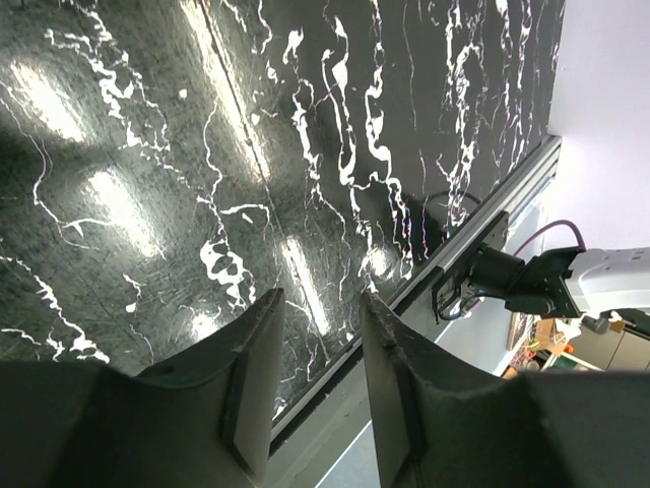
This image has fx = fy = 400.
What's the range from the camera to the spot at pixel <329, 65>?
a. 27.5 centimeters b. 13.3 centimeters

a

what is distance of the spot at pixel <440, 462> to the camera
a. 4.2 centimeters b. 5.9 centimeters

b

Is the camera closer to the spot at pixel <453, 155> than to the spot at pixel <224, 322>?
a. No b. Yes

a

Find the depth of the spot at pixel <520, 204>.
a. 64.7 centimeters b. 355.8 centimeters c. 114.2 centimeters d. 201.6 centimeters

a

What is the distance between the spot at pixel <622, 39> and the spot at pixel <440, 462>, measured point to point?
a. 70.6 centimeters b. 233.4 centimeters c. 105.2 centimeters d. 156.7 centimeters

a

